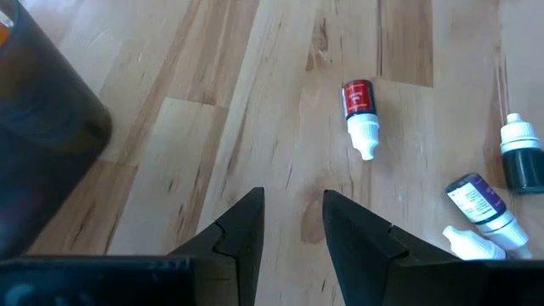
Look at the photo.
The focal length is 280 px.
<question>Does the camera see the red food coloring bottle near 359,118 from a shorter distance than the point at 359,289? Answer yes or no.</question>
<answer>no</answer>
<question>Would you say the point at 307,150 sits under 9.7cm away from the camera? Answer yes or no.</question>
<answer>no</answer>
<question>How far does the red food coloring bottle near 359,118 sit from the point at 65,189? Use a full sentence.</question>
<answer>The point at 65,189 and the red food coloring bottle near 359,118 sit about 175mm from each other.</answer>
